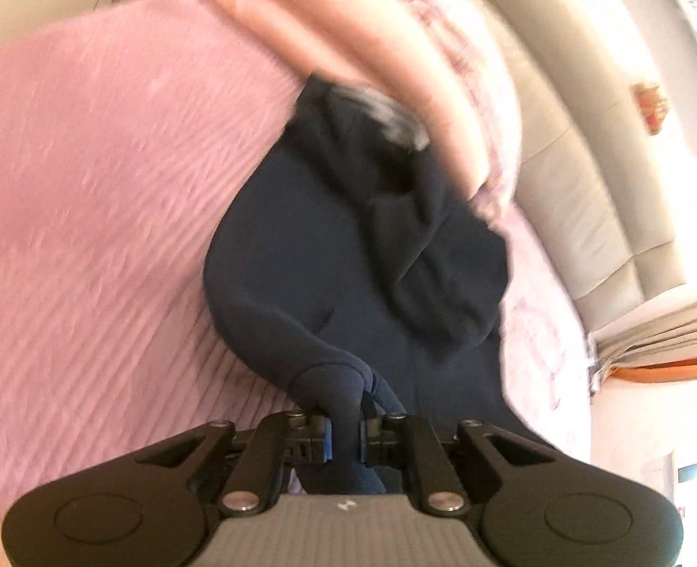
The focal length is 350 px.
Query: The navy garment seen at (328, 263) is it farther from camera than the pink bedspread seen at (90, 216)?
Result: Yes
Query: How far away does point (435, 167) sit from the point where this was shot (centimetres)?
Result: 44.6 cm
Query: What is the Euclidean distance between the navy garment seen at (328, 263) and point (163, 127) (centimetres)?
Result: 23.3 cm
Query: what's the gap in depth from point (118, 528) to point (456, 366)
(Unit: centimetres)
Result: 40.9 cm
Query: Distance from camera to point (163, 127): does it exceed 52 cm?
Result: No
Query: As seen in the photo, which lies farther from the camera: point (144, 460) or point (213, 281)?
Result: Point (213, 281)
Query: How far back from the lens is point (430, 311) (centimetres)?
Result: 41.4 cm
